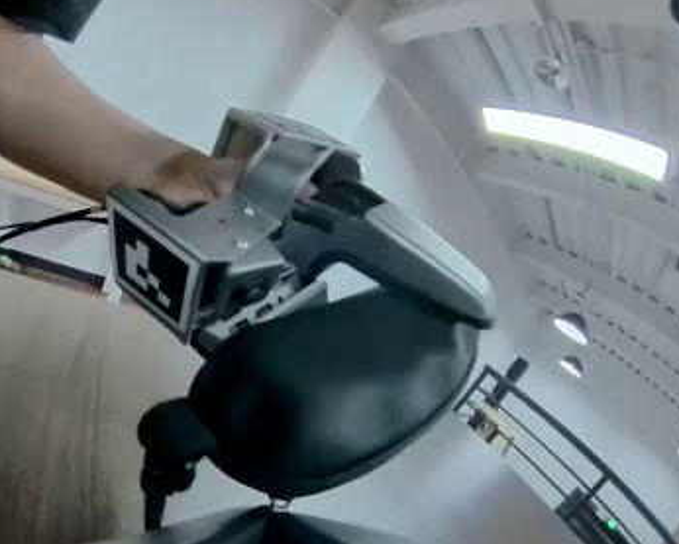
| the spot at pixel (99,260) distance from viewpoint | 184.7 cm. |
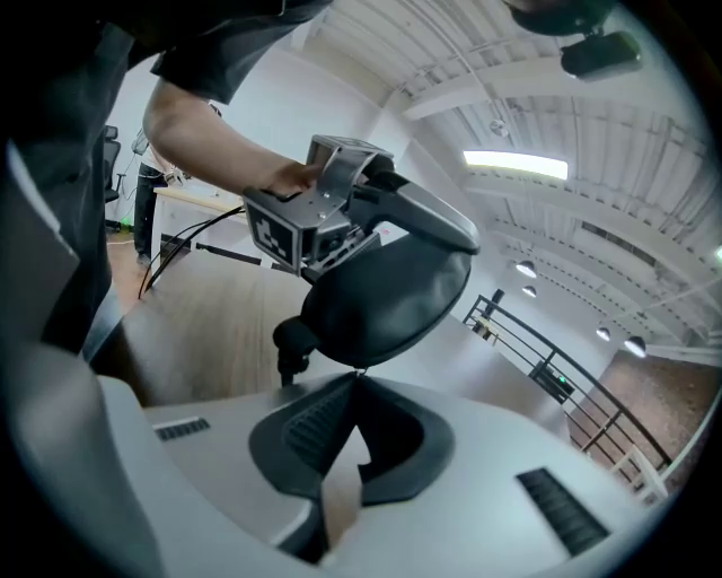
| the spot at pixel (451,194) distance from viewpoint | 293.9 cm. |
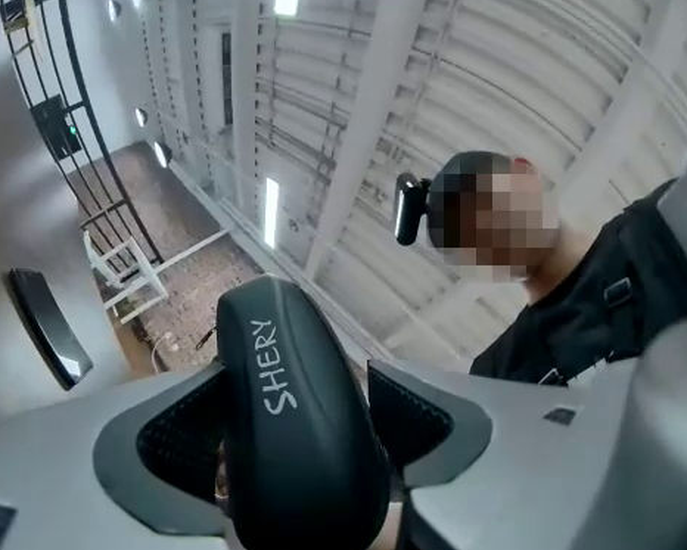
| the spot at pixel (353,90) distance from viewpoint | 175.4 cm. |
